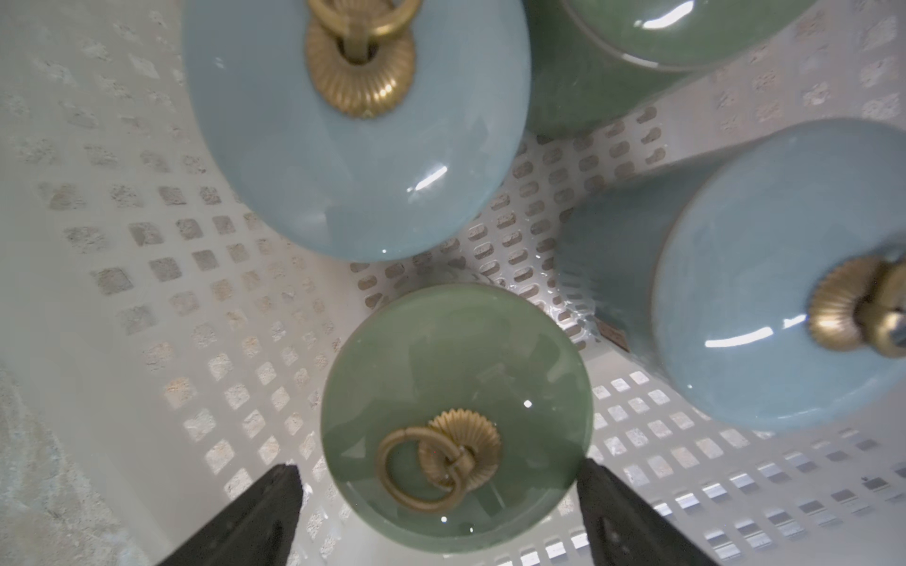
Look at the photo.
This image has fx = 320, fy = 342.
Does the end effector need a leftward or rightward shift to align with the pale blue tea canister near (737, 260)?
Confirmed: right.
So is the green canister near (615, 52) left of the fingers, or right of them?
Right, I think.
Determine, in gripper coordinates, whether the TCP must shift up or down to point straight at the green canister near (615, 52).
Move the gripper up.
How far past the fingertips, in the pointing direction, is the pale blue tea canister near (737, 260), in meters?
0.015 meters forward.
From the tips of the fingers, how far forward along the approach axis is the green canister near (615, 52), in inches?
Estimated 1.3 inches.
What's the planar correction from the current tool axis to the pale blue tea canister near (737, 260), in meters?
It's 0.077 meters right and 0.058 meters up.
